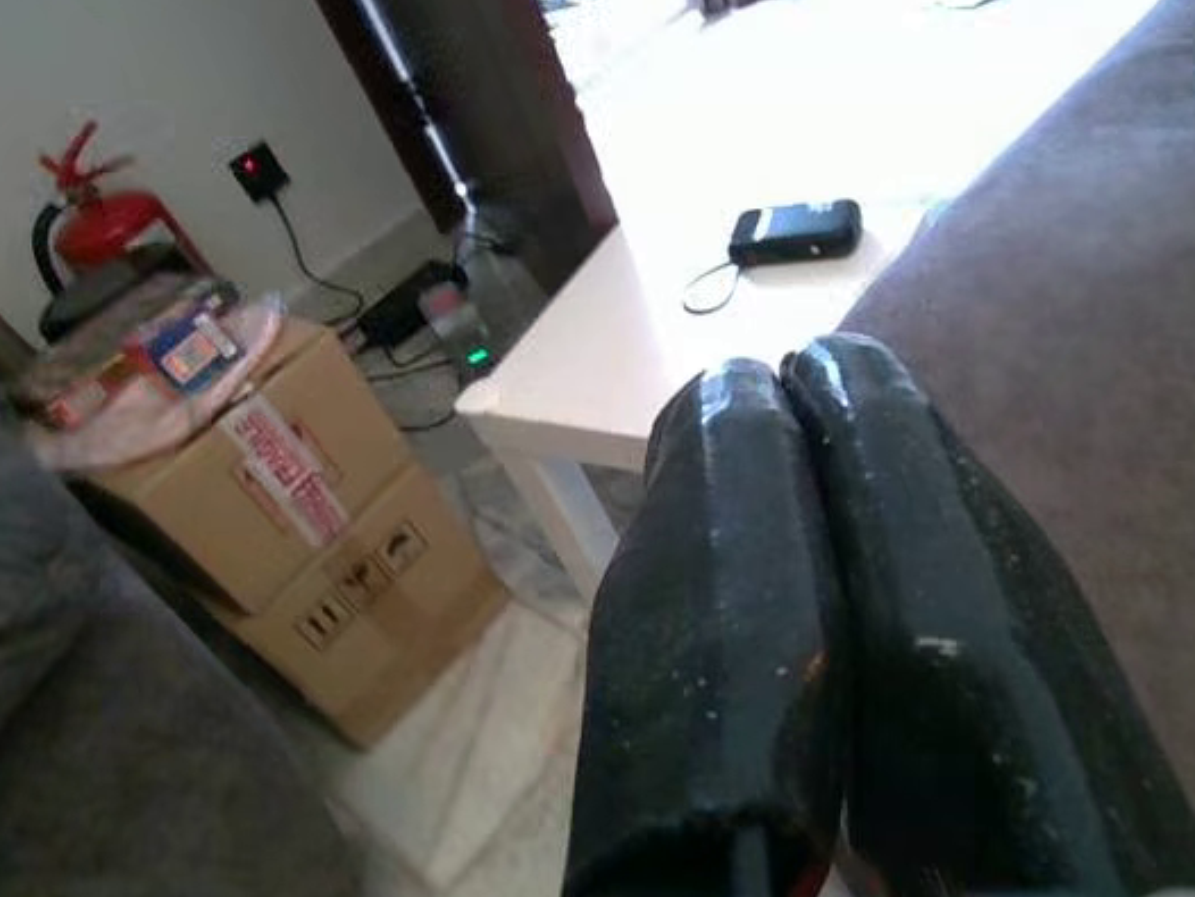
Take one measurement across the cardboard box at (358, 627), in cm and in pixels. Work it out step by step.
True span ≈ 23.1 cm
Endpoints: (289, 680), (474, 541)
Apparent span = √((474 − 289)² + (680 − 541)²) = 231 px
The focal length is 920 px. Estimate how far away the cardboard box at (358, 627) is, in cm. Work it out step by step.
Distance = focal length × true span ÷ apparent span = 920 × 23.1 ÷ 231 = 92.0 cm
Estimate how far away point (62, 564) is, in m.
0.532
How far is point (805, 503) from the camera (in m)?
0.068
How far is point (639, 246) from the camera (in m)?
0.936
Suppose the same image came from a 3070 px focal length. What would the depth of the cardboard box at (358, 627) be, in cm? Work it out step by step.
Distance = focal length × true span ÷ apparent span = 3070 × 23.1 ÷ 231 = 307.0 cm
